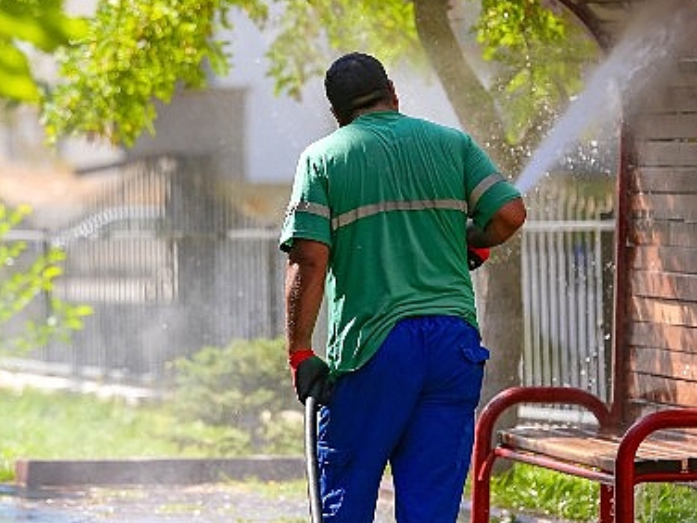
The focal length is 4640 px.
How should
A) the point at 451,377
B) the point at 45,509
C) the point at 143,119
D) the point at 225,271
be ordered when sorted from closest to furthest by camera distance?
1. the point at 451,377
2. the point at 45,509
3. the point at 143,119
4. the point at 225,271

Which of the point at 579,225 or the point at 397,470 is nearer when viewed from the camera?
the point at 397,470

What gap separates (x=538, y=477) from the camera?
974 inches

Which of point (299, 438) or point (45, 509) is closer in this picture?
point (45, 509)

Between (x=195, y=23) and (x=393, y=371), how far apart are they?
13292 millimetres

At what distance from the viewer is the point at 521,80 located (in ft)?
86.1

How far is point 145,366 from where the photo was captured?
132 ft

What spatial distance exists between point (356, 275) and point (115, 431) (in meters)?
20.3

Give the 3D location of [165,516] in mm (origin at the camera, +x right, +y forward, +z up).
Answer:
(-915, 23229, -1277)

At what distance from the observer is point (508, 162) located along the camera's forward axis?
2557 centimetres

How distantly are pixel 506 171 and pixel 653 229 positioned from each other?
673 centimetres

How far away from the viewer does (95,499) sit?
25.1 m

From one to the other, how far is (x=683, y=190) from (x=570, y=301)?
1142 cm

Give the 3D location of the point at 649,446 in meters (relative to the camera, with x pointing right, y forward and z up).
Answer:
(1.10, 16.92, -0.67)

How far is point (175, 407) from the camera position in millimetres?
32023

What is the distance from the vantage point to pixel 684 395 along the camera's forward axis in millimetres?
18264

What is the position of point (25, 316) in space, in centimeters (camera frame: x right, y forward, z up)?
(-318, 4557, -54)

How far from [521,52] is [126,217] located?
16207 mm

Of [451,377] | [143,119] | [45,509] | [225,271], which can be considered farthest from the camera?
[225,271]

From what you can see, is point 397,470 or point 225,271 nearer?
point 397,470

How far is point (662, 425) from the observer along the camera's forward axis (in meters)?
15.7

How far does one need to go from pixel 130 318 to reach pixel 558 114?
15.9 metres

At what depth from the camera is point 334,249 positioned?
1397 cm
